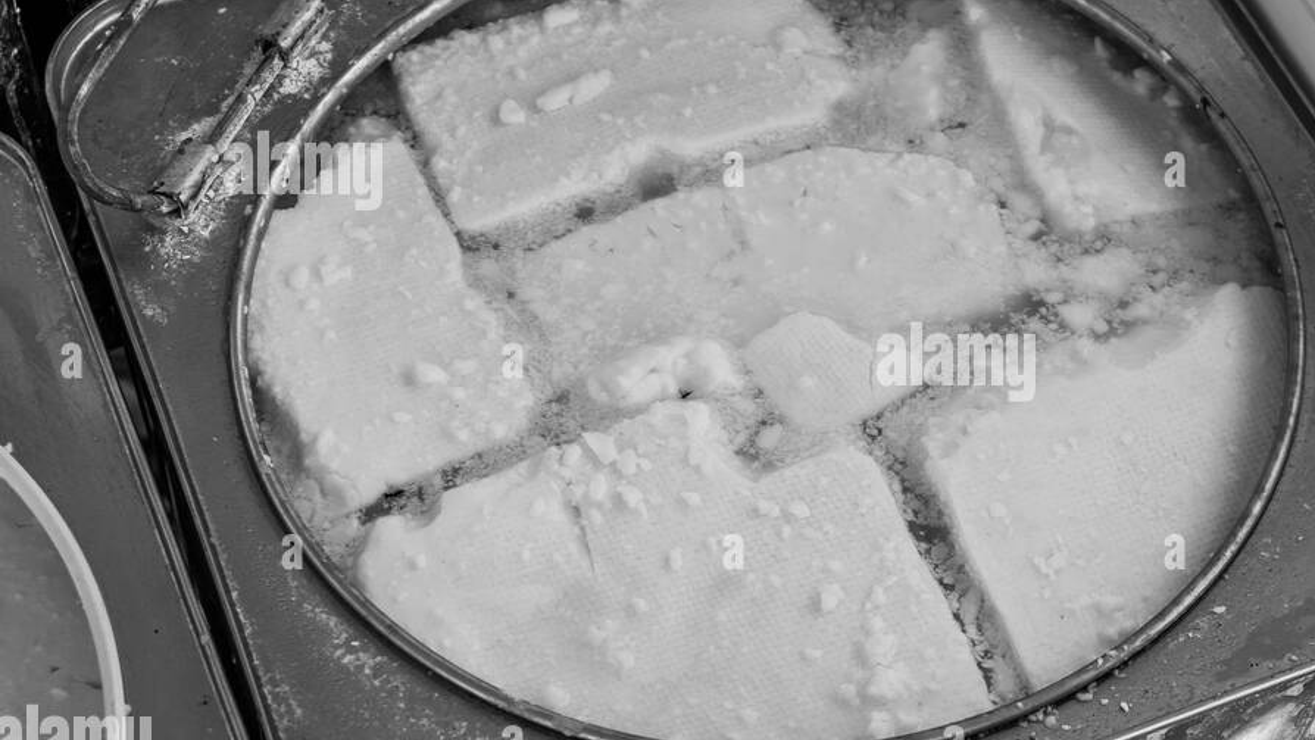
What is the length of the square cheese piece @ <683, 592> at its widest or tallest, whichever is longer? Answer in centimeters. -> 11.3 cm
